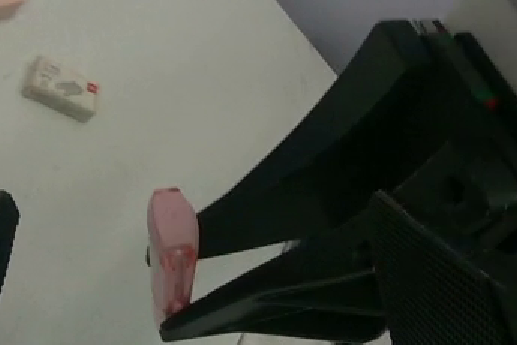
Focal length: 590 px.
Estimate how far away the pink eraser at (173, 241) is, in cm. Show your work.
Actual span ≈ 4.2 cm
Edges: (170, 188), (178, 309)
Apparent span = √((178 − 170)² + (309 − 188)²) = 121 px
Distance from the camera = focal length × actual span / apparent span = 590 × 4.2 / 121 = 20.5 cm
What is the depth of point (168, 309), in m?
0.200
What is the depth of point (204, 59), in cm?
59.7
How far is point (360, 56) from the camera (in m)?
0.183
